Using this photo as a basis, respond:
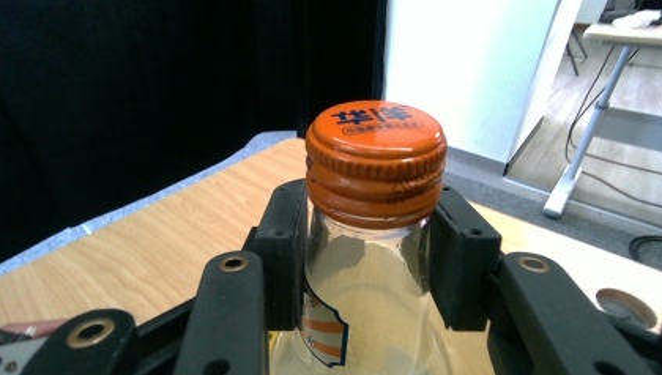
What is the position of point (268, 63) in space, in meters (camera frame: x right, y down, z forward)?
(-0.277, -0.552, 1.523)

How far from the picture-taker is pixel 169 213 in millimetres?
479

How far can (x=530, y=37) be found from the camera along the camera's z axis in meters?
1.416

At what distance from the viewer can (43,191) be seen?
1059 mm

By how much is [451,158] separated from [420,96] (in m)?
0.379

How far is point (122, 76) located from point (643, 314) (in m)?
1.339

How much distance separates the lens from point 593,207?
5.028ft

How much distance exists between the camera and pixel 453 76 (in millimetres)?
1660

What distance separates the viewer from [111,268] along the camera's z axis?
39.2 centimetres

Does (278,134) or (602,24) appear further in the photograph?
(278,134)

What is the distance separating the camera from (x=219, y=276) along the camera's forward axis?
0.068m

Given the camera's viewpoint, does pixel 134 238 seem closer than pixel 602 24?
Yes

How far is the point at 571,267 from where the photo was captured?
15.61 inches

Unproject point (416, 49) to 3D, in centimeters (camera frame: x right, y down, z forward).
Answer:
(42.6, -68.3, 169.0)

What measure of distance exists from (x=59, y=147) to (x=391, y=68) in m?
1.480

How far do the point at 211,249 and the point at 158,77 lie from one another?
1007 millimetres

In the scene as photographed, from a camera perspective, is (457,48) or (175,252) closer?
(175,252)

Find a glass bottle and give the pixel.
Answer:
(369,312)
